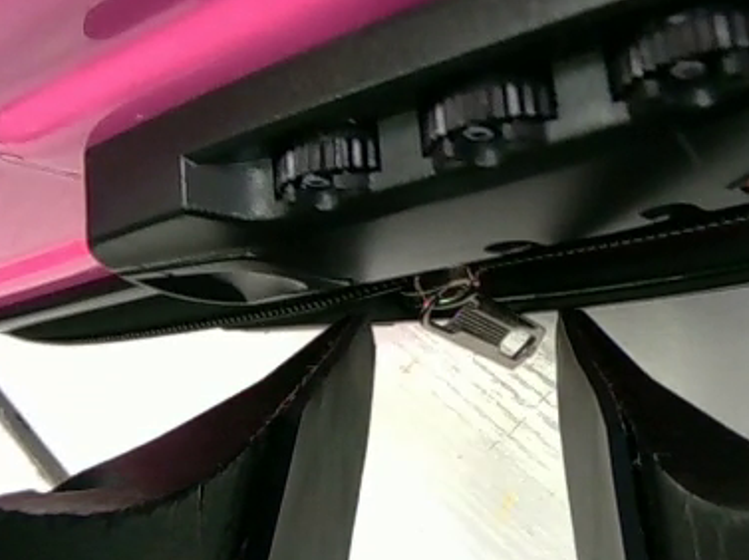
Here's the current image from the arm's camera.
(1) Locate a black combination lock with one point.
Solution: 507,114
